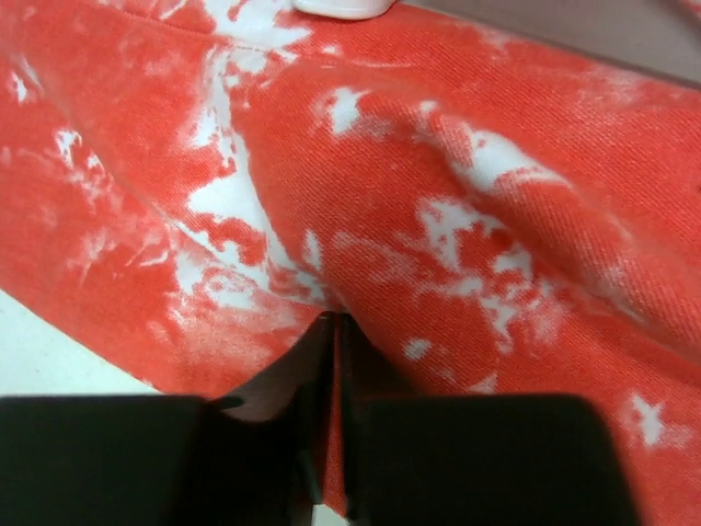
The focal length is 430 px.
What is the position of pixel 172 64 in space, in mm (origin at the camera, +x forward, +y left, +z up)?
(145, 61, 68)

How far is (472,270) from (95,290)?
0.533 feet

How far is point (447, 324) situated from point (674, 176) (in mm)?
62

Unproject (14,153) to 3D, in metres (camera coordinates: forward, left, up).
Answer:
(0.199, 0.157, 0.052)

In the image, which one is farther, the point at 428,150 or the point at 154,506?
the point at 428,150

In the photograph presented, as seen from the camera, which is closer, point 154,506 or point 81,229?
point 154,506

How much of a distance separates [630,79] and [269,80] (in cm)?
9.3

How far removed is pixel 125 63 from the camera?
0.152 metres

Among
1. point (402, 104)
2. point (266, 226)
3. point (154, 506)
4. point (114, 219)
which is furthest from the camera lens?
point (114, 219)

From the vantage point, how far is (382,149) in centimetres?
10.2

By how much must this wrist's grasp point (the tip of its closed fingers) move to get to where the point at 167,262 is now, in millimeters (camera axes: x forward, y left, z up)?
(28, 71, 21)

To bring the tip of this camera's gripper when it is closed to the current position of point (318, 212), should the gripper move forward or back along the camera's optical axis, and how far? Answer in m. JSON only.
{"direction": "back", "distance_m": 0.041}

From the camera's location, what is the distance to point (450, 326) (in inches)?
4.27

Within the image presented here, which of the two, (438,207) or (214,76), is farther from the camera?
(214,76)

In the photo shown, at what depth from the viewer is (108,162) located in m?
0.156

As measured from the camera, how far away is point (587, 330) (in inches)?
4.19

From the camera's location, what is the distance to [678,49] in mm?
109

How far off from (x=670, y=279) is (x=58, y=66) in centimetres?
20.5

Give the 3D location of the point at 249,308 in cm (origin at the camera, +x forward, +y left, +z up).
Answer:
(16.5, 3.9, -1.6)

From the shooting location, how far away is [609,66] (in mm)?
111

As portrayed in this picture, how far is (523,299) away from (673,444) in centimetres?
5.4

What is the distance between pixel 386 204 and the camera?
0.104m

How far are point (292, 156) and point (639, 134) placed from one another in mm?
84

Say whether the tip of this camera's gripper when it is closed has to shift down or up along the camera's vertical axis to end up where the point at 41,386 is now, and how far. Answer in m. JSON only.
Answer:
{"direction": "down", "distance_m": 0.041}

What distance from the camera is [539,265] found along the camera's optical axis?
103 millimetres

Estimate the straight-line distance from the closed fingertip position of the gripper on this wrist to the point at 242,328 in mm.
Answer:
41

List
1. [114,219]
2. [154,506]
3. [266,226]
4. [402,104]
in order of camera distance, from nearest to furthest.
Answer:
[154,506] < [402,104] < [266,226] < [114,219]
